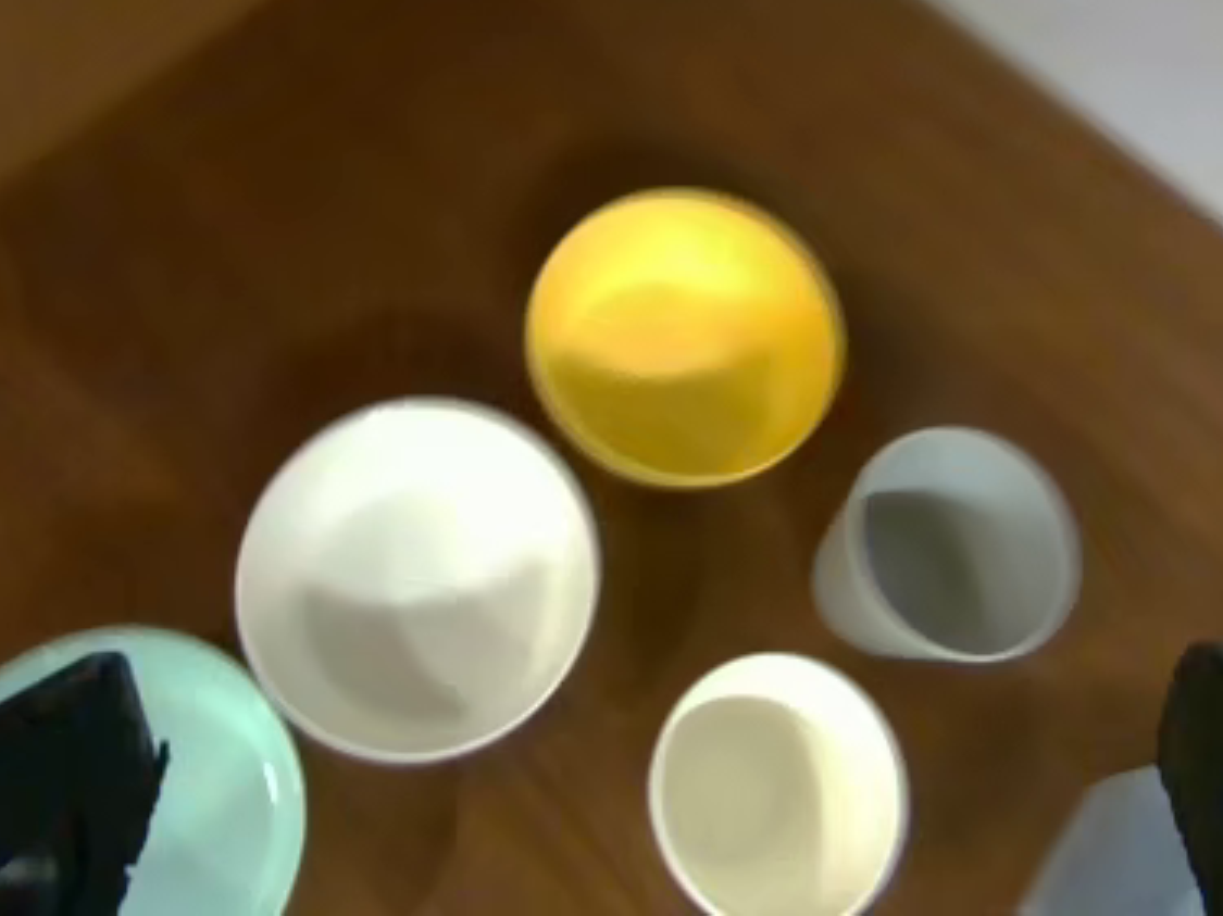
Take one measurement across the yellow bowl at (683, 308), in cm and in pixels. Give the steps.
Real size ≈ 12.2 cm
Edges: (573, 228), (795, 449)
Apparent size = sqrt((795 - 573)^2 + (449 - 228)^2) = 313 px
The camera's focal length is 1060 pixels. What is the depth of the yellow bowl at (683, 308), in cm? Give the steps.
Distance = focal length * real size / apparent size = 1060 * 12.2 / 313 = 41.3 cm
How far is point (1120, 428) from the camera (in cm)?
46.8
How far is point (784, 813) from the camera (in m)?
0.338
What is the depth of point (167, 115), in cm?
46.4
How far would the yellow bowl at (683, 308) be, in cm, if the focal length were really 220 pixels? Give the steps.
Distance = focal length * real size / apparent size = 220 * 12.2 / 313 = 8.6 cm
